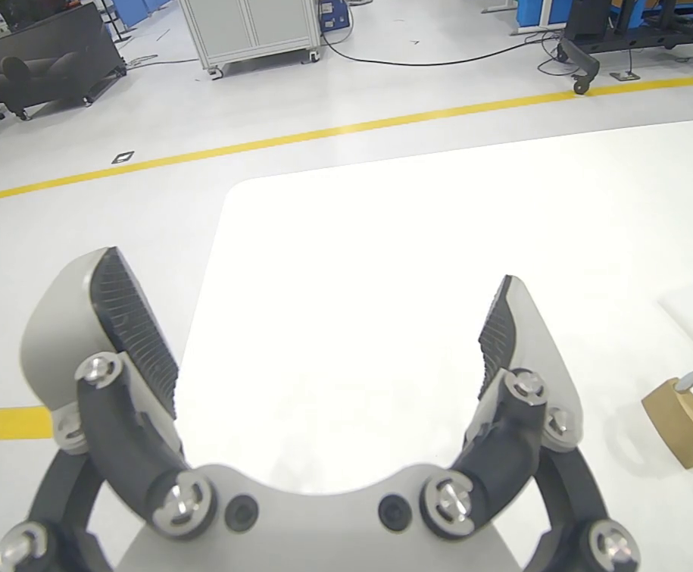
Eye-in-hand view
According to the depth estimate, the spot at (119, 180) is 1.92 m from the camera.
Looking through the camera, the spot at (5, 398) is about 1.09 m away.
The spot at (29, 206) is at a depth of 1.88 m.
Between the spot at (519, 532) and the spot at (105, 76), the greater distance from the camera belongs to the spot at (105, 76).
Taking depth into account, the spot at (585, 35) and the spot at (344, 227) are 2.36 m apart.
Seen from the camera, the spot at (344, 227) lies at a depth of 0.38 m.
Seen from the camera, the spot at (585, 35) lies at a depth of 1.87 m.
